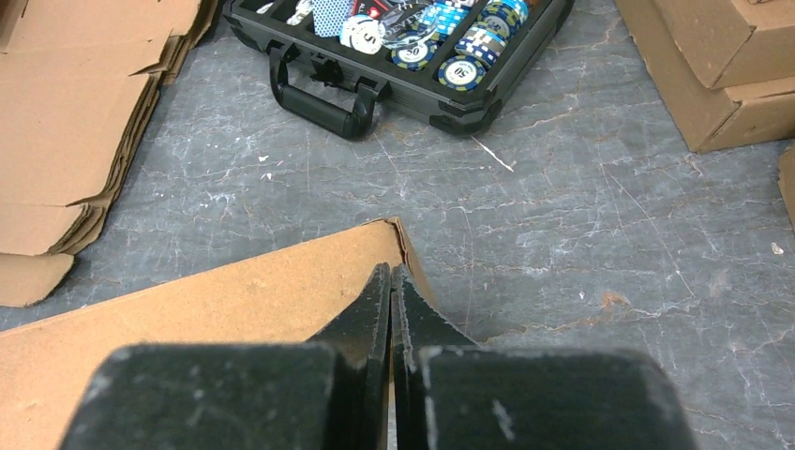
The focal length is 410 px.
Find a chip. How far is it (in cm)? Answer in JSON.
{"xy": [462, 72], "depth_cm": 35.6}
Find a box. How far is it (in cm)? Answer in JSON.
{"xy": [732, 35], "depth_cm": 26.3}
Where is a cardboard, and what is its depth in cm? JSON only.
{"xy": [735, 116], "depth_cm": 29.2}
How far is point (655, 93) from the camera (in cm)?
37.0
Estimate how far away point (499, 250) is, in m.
0.337
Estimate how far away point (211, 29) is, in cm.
53.8
